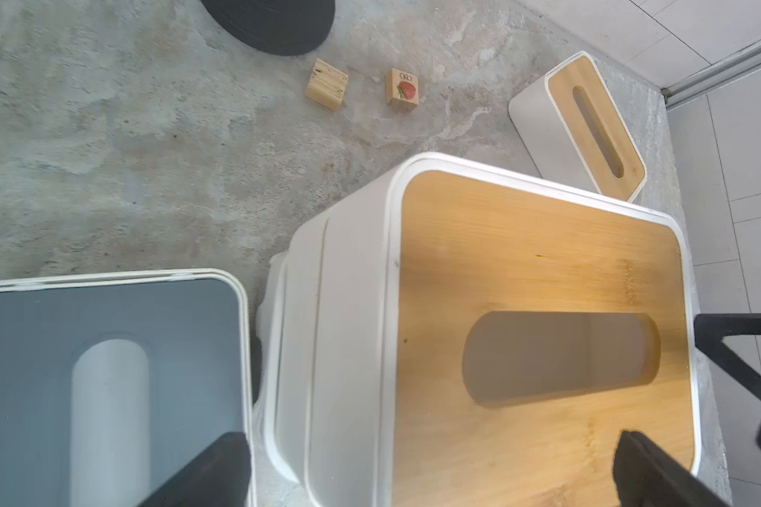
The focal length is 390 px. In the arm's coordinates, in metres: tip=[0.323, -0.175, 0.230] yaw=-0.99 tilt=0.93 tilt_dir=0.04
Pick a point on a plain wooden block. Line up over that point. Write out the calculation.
Plain wooden block: at (325, 83)
Going straight down, the gripper lands at: (409, 435)
Error right in the image ≈ 0.023 m (measured in the arm's xy plane; from this camera angle, the point appears left of the landing spot)
Error up in the image ≈ 0.221 m
Image right, in the arm's axes = (cos(yaw), sin(yaw)) = (cos(-0.99), sin(-0.99)) = (0.549, -0.836)
Image up, in the arm's axes = (-sin(yaw), cos(yaw)) = (0.836, 0.549)
Move = error right × image right + error up × image up = 0.023 × (0.549, -0.836) + 0.221 × (0.836, 0.549) = (0.197, 0.102) m
New position = tip + move = (0.323, -0.175) + (0.197, 0.102) = (0.520, -0.073) m
Length of the move = √(0.197² + 0.102²) = 0.222 m
Lined up already (within 0.02 m)? 0.222 ≥ 0.02, so no
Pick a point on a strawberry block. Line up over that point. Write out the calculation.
Strawberry block: at (402, 86)
Going straight down, the gripper lands at: (409, 435)
Error right in the image ≈ 0.096 m
Error up in the image ≈ 0.246 m
Image right, in the arm's axes = (cos(yaw), sin(yaw)) = (cos(-0.99), sin(-0.99)) = (0.549, -0.836)
Image up, in the arm's axes = (-sin(yaw), cos(yaw)) = (0.836, 0.549)
Move = error right × image right + error up × image up = 0.096 × (0.549, -0.836) + 0.246 × (0.836, 0.549) = (0.258, 0.055) m
New position = tip + move = (0.323, -0.175) + (0.258, 0.055) = (0.581, -0.120) m
Length of the move = √(0.258² + 0.055²) = 0.264 m
Lined up already (within 0.02 m)? 0.264 ≥ 0.02, so no
